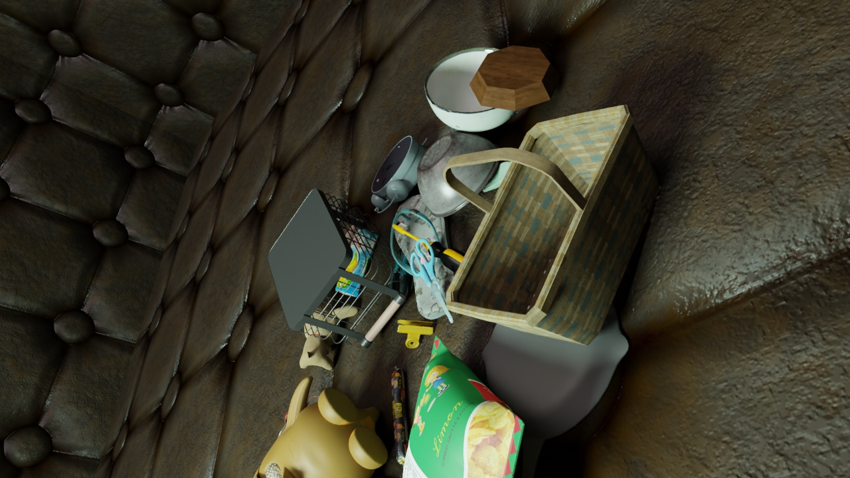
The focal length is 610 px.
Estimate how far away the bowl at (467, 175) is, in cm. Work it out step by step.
Edge pixels: (424, 204), (488, 140)
Physical span parallel to the image plane ≈ 13.8 cm
Span in pixels = √((488 − 424)² + (204 − 140)²) = 91 px
Depth = focal length × physical span / span in pixels = 610 × 13.8 / 91 = 92.5 cm
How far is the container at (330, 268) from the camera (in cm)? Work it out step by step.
Edge pixels: (277, 237), (392, 317)
Physical span parallel to the image plane ≈ 23.2 cm
Span in pixels = √((392 − 277)² + (317 − 237)²) = 140 px
Depth = focal length × physical span / span in pixels = 610 × 23.2 / 140 = 101.1 cm
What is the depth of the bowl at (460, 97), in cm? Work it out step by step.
Edge pixels: (457, 52), (478, 132)
Physical span parallel to the image plane ≈ 12.8 cm
Span in pixels = √((478 − 457)² + (132 − 52)²) = 83 px
Depth = focal length × physical span / span in pixels = 610 × 12.8 / 83 = 94.1 cm
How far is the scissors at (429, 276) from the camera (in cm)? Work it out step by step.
Edge pixels: (414, 239), (437, 318)
Physical span parallel to the image plane ≈ 11.7 cm
Span in pixels = √((437 − 414)² + (318 − 239)²) = 82 px
Depth = focal length × physical span / span in pixels = 610 × 11.7 / 82 = 87.0 cm
